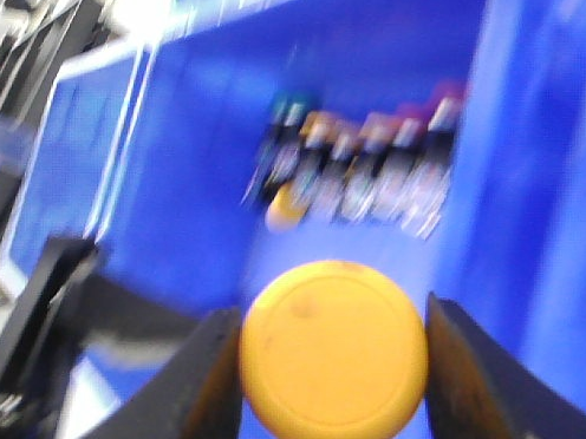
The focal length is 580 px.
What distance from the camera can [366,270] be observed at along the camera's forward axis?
0.348ft

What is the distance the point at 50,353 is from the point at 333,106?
408mm

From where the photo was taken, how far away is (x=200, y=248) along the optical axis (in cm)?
60.5

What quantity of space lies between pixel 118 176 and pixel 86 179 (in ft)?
1.435

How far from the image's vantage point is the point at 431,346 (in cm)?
9.4

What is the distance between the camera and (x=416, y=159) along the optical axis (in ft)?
1.414

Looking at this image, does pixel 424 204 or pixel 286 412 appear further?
pixel 424 204

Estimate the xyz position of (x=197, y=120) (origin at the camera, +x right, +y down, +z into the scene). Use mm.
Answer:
(-96, -100, 588)

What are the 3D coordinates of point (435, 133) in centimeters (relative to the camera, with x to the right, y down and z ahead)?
(10.7, -6.4, 42.5)

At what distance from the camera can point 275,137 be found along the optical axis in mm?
594

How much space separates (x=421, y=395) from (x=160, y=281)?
524 millimetres

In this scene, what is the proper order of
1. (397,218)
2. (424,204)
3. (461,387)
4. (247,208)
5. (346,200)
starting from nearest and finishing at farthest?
(461,387), (424,204), (397,218), (346,200), (247,208)

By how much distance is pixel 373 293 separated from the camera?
0.103 metres

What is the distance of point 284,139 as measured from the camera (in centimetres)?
57.9

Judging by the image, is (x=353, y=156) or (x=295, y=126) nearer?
(x=353, y=156)

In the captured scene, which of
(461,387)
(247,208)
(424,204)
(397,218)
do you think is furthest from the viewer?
(247,208)

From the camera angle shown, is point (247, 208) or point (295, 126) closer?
point (295, 126)

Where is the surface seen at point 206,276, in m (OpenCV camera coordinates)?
(-0.090, 0.059, 0.612)

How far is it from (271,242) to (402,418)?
1.636ft

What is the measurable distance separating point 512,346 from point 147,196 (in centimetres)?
42.2

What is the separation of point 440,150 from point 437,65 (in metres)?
0.069

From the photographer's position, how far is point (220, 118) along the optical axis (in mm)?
600

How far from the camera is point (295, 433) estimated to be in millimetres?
96
